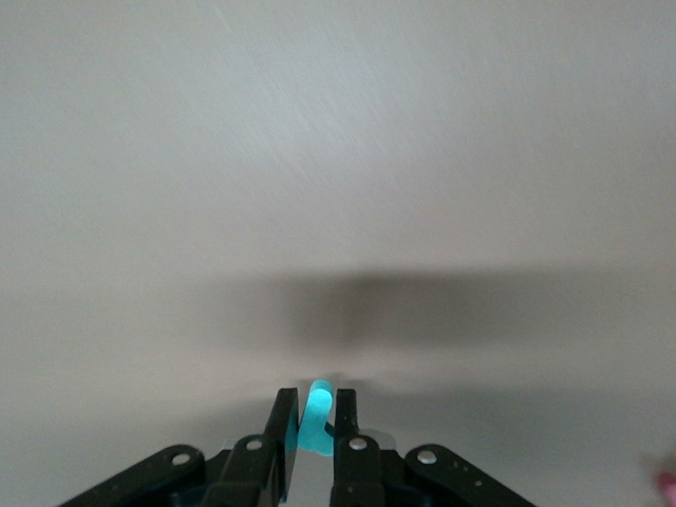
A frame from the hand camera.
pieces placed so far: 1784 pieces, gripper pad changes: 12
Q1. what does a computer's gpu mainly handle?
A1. graphics and parallel calculations

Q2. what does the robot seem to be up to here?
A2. it seems to be picking up or placing a small piece at a plain pale grey surface.

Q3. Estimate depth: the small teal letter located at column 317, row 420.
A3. The small teal letter located at column 317, row 420 sits about 6.0 inches away.

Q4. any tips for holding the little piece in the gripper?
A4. keep a gentle but steady pinch on it so it doesn't slip or twist out of the jaws.

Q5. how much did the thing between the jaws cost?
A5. can't tell that from the photo

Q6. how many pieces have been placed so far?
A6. 1784 pieces

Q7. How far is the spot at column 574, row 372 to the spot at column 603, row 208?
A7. 2.8 inches or so.

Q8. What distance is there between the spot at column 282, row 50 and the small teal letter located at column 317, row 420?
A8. Approximately 5.7 inches.

